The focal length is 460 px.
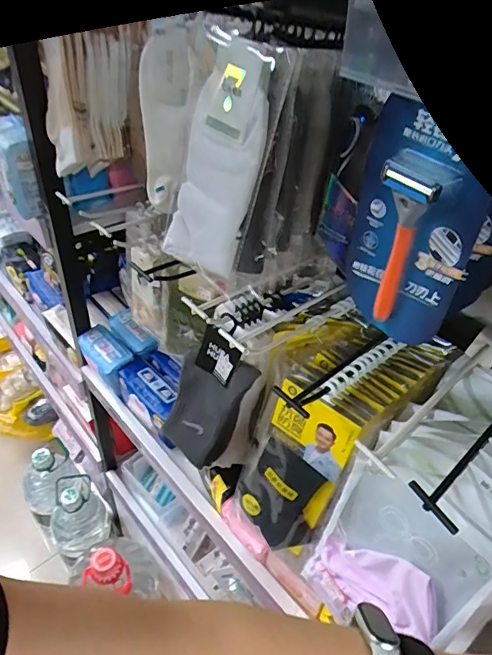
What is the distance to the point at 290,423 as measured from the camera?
0.492 metres

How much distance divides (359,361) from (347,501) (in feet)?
0.473

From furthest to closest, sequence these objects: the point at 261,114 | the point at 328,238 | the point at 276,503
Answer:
the point at 276,503
the point at 328,238
the point at 261,114

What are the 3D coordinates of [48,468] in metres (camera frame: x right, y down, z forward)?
(-0.555, 0.396, 1.297)

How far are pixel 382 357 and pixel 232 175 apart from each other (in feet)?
0.817

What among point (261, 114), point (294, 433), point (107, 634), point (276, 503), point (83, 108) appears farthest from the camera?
point (83, 108)

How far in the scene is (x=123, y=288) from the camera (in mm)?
1044

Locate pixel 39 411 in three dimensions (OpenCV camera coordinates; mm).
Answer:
(-685, 280, 1528)

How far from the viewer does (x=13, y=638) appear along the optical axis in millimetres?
194

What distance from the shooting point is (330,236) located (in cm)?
43.6

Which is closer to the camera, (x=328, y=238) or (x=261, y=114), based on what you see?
(x=261, y=114)

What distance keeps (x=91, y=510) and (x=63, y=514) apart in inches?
3.01

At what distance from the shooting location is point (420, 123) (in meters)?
0.296

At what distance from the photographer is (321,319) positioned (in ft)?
1.802

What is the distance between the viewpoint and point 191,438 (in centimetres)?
61.9

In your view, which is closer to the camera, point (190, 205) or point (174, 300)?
point (190, 205)

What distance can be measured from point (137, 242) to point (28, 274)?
2.072ft

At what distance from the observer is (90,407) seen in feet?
3.442

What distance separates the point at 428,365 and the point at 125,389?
1.721ft

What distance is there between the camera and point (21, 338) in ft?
5.174

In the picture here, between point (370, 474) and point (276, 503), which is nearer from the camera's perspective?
point (370, 474)

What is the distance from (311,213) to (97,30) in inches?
12.83

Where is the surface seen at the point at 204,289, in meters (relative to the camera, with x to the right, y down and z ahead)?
(-0.054, -0.050, 0.602)
